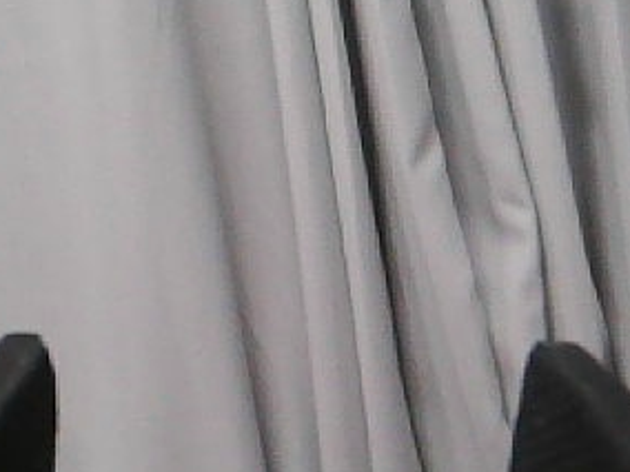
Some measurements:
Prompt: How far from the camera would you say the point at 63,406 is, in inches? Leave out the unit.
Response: 29.7

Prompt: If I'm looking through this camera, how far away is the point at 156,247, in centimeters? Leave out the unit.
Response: 73.2

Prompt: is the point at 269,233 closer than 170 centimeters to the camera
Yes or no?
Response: Yes.

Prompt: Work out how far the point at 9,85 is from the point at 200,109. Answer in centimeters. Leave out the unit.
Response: 13.5

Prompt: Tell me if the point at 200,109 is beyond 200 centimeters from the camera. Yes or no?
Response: No.

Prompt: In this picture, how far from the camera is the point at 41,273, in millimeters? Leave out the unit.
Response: 755

